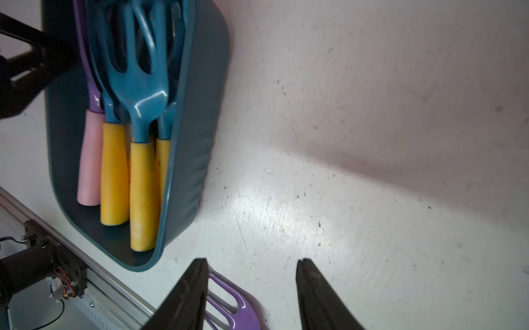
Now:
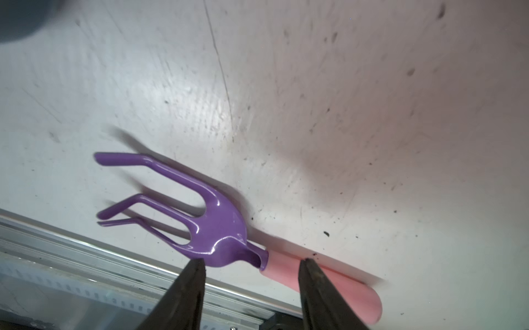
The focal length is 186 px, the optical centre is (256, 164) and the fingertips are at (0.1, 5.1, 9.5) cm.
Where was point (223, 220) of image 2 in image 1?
[247, 319]
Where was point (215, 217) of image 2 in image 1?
[243, 316]
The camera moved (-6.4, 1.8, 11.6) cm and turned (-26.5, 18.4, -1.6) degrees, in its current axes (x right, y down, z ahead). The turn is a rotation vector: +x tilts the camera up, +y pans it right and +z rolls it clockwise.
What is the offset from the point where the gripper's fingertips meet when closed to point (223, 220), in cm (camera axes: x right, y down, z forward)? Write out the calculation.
Match in image 1: (247, 319)
Lens distortion: small
Corrected for the turn = (247, 319) rotated by (26.5, -18.4, 1.6) degrees = (189, 212)
Disparity in x = 189 − 223 = -34 px
Pixels from centre = 189 − 256 = -67 px
Depth = (focal length × move right − pixels from centre × move ahead) / disparity = (186 × (-6.4) − (-67) × 11.6) / (-34) = (-1190.4 − (-777.2)) / (-34) = -413.2 / (-34) = 12.2 cm
Right of the camera ≈ -2.2 cm
Down from the camera ≈ 3.4 cm
Offset = (right, down, depth) − fingertips = (-2.2, 3.4, 12.2) − (0.1, 5.1, 9.5) = (-2.3, -1.7, 2.7) cm
Is that point where the fingertips would close? no
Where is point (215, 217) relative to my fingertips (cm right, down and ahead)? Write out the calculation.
Match in image 1: (243, 316)
Lens distortion: small
Corrected for the turn = (243, 316) rotated by (26.5, -18.4, 1.6) degrees = (186, 210)
Disparity in x = 186 − 215 = -29 px
Pixels from centre = 186 − 256 = -70 px
Depth = (focal length × move right − pixels from centre × move ahead) / disparity = (186 × (-6.4) − (-70) × 11.6) / (-29) = (-1190.4 − (-812)) / (-29) = -378.4 / (-29) = 13.0 cm
Right of the camera ≈ -2.9 cm
Down from the camera ≈ 3.5 cm
Offset = (right, down, depth) − fingertips = (-2.9, 3.5, 13.0) − (0.1, 5.1, 9.5) = (-3.0, -1.6, 3.5) cm
Is that point where the fingertips would close? no
